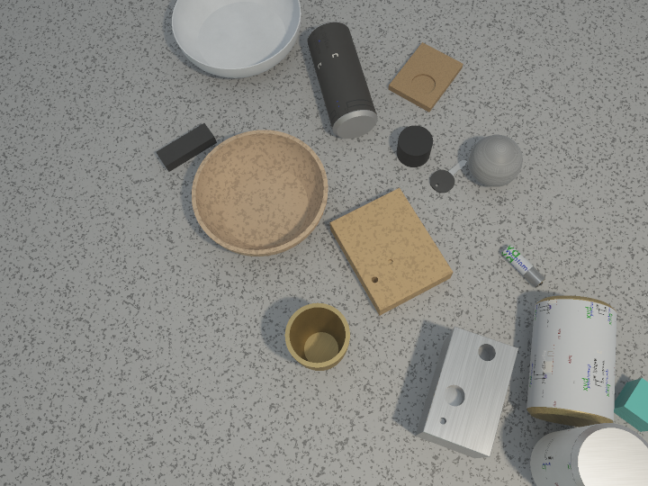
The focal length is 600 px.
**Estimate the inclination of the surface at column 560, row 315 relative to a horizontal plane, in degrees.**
about 37°

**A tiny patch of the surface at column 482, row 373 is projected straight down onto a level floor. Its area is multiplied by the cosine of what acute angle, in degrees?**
about 0°

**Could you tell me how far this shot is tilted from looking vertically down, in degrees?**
about 21°

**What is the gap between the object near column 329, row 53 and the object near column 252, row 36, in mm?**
about 12 mm

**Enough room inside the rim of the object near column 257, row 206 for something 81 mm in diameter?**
yes

